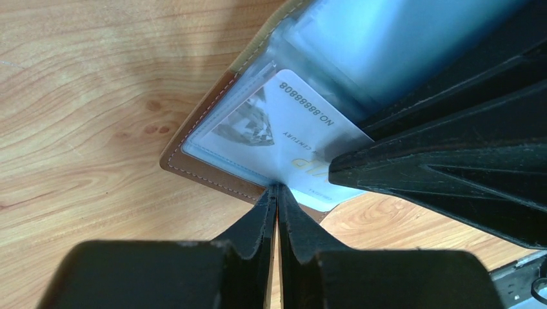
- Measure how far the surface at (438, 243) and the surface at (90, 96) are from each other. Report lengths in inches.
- 10.6 inches
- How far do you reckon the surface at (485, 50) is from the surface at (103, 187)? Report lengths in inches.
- 6.0 inches
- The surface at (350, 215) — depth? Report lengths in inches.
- 7.3 inches
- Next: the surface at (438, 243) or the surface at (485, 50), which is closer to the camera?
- the surface at (485, 50)
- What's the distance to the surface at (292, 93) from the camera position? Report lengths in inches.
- 3.7 inches
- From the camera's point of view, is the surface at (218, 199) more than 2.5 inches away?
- yes
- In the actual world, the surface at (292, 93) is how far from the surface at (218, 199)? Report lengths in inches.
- 3.1 inches
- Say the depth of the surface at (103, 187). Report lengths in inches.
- 4.9 inches
